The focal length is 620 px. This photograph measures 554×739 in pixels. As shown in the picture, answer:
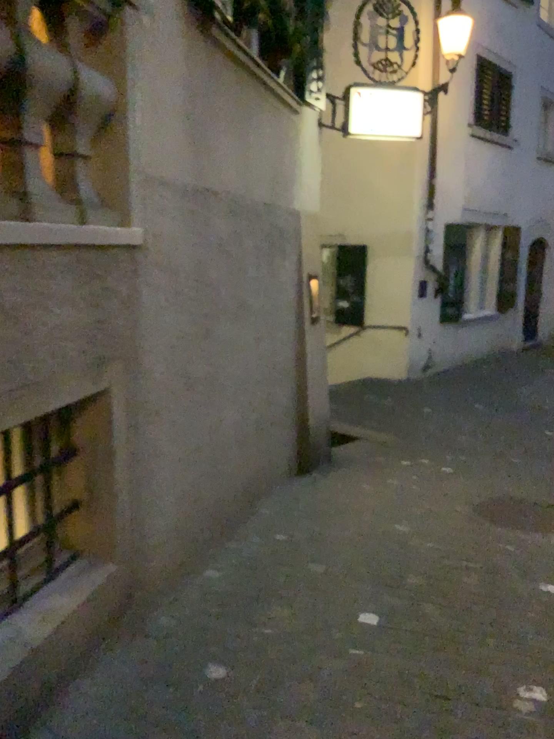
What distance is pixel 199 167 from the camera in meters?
2.96

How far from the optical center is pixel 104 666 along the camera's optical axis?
2240 millimetres

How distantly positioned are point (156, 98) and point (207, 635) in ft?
7.10

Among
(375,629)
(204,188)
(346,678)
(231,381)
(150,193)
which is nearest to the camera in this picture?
(346,678)

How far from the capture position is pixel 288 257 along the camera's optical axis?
4.80 metres

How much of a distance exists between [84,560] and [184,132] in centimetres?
185

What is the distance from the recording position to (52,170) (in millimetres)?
2086

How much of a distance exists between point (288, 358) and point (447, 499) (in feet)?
5.34

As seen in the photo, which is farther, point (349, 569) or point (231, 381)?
point (231, 381)

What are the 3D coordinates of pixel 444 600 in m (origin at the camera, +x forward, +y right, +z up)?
(2.97, 0.81, -1.15)

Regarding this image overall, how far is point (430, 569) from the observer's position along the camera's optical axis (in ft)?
10.9

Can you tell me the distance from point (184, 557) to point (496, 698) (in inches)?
59.8

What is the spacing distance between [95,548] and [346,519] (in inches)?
83.6

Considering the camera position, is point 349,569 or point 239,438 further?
point 239,438

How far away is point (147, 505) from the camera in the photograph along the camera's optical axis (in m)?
2.60

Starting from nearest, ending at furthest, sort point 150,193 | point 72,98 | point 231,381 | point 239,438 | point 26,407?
point 26,407
point 72,98
point 150,193
point 231,381
point 239,438

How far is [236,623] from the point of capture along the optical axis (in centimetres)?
261

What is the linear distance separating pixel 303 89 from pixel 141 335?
3207 millimetres

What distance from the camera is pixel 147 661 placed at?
2291 millimetres

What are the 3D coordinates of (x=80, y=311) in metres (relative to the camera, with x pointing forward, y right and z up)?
(2.02, -0.64, 0.16)

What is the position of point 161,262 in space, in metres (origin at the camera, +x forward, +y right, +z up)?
(2.60, -0.48, 0.42)

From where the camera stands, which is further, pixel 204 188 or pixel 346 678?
pixel 204 188

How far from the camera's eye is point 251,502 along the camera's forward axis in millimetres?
4227
